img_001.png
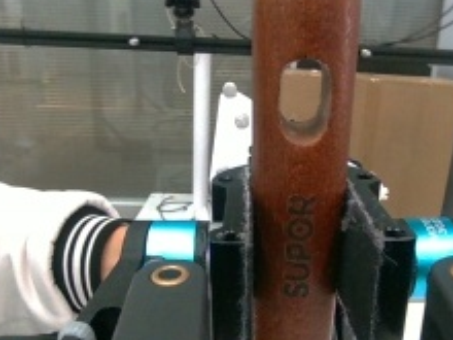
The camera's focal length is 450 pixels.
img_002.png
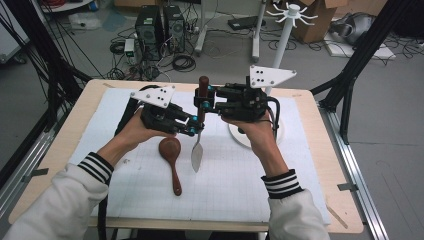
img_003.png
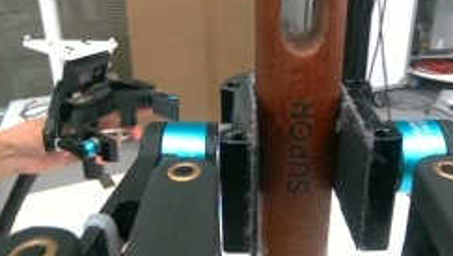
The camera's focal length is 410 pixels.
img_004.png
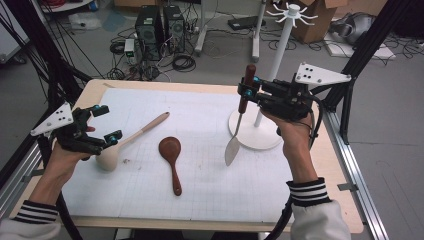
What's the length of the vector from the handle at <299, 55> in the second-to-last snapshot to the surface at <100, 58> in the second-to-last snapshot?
38 cm

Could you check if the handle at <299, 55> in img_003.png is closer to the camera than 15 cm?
Yes

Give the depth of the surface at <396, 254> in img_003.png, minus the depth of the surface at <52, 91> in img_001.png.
-216 cm

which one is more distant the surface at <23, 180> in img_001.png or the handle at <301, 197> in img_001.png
The surface at <23, 180> in img_001.png

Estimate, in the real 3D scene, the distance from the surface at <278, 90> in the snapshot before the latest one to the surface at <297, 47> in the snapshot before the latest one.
1 cm

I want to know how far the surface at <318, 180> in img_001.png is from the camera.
9 cm

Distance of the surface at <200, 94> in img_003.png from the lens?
203 cm

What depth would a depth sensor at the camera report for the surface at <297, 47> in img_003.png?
8 cm

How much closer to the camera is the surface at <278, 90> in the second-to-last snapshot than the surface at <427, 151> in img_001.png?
169 cm

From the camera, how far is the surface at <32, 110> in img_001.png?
270 cm

